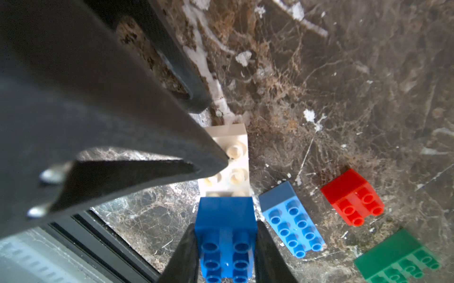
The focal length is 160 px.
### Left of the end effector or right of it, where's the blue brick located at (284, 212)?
Easy: right.

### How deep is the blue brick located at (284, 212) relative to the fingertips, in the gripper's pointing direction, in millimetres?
The blue brick located at (284, 212) is 32 mm ahead.

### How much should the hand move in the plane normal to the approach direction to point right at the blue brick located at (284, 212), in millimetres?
Aligning the claw with the blue brick located at (284, 212) in the end effector's frame takes 48 mm right and 22 mm down.

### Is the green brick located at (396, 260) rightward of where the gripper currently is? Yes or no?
Yes.

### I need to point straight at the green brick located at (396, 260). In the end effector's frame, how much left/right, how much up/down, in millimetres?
The in-plane displacement from the gripper axis to the green brick located at (396, 260) amounts to 170 mm right and 85 mm down.

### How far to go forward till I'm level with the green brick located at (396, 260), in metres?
Roughly 0.031 m ahead of the tips.

